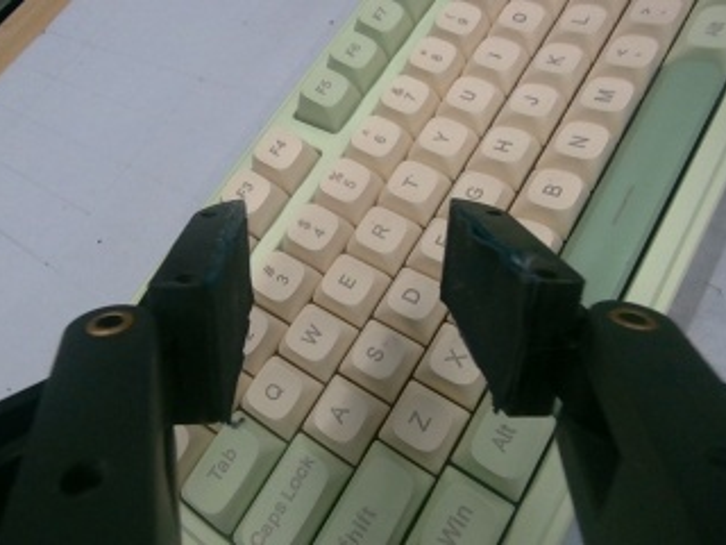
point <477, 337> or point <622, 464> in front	point <622, 464>
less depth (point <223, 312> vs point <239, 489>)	point <223, 312>
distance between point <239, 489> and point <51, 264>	157 mm
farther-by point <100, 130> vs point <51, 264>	34 mm
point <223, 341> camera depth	81 mm
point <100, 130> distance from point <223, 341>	223 mm
